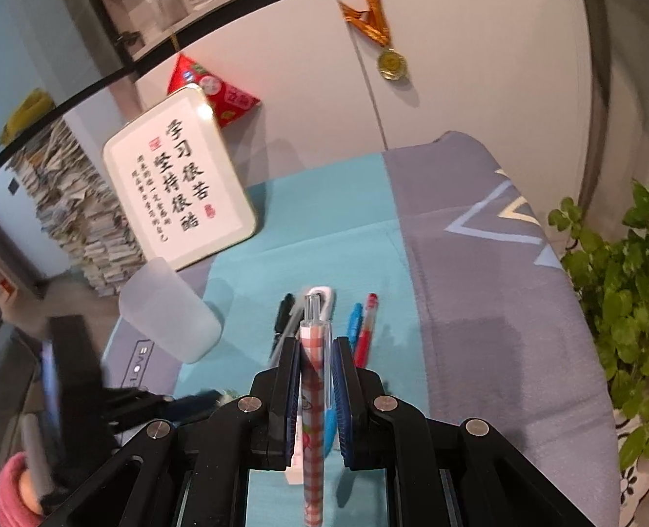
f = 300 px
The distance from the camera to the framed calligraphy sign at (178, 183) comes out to 37.3cm.
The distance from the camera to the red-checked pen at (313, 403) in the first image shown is 10.8cm.
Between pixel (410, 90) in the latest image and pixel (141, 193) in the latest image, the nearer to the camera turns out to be pixel (141, 193) in the latest image.
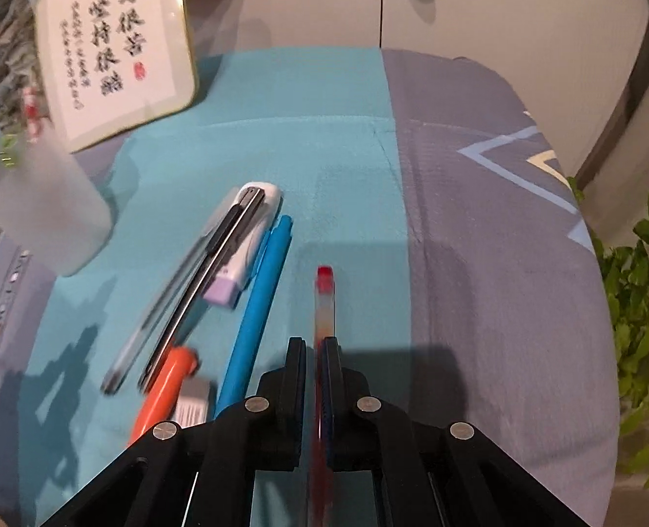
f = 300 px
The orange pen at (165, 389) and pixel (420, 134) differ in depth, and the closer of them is the orange pen at (165, 389).
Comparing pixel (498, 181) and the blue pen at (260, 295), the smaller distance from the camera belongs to the blue pen at (260, 295).
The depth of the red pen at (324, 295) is 14.9cm.
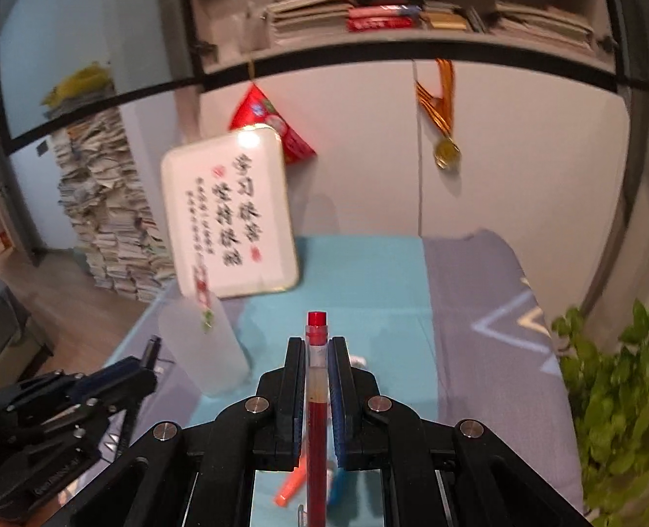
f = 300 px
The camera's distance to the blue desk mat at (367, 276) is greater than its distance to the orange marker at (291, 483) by 23.4cm.
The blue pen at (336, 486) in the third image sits 19.9cm from the camera.
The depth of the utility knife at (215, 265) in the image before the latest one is 14.0cm.
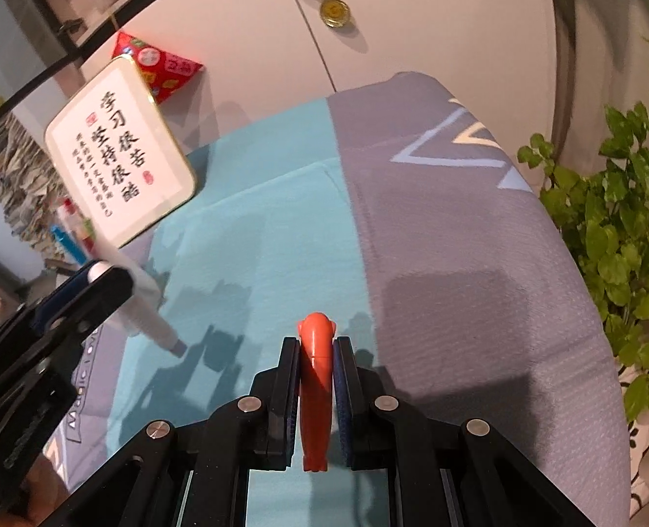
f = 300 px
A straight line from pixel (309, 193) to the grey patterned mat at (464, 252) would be 15.4cm long.
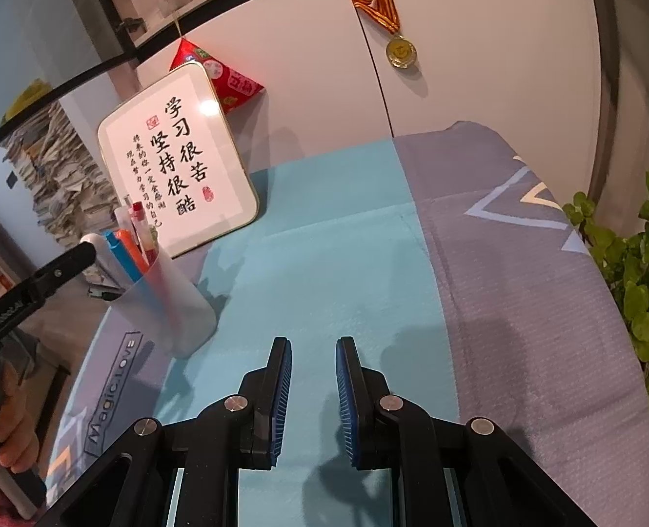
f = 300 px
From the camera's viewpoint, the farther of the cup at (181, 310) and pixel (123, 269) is the cup at (181, 310).
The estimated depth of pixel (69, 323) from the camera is 136.1cm.
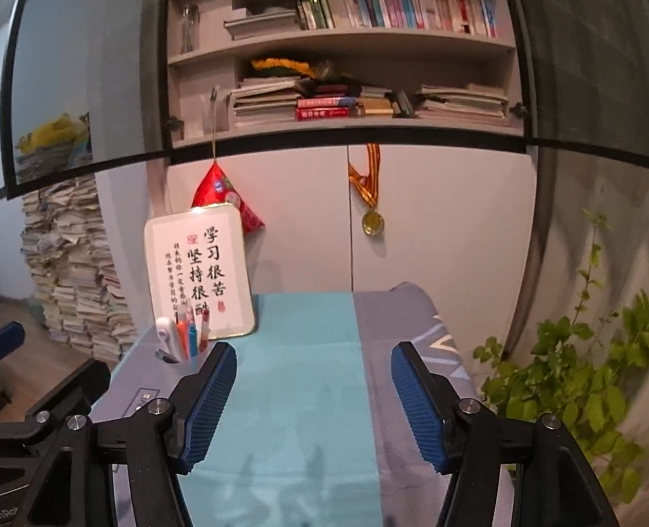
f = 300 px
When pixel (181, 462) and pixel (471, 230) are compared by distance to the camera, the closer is pixel (181, 462).
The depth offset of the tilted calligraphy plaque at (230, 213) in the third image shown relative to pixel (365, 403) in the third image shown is 32.9cm.
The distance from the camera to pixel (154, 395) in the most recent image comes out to 36.7cm.
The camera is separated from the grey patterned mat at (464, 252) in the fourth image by 19.1cm.
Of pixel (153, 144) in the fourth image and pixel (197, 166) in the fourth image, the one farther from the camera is pixel (197, 166) in the fourth image.
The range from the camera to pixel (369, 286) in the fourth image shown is 20.2cm.
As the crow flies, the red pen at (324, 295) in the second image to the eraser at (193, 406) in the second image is 8.3cm.
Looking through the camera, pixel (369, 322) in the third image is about 35.7cm away.
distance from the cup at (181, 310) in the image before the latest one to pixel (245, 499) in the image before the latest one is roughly 15.9cm
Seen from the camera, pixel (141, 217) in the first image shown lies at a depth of 38.4cm.
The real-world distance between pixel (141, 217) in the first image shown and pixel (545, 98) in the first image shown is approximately 80.8cm.
